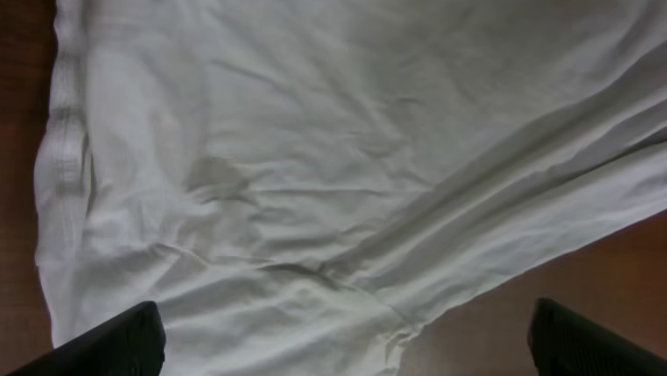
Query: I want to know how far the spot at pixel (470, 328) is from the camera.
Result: 30.8 cm
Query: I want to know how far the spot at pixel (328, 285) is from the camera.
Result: 25.5 cm
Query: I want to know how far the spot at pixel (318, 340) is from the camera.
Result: 26.0 cm
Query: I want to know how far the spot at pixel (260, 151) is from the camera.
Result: 22.1 cm
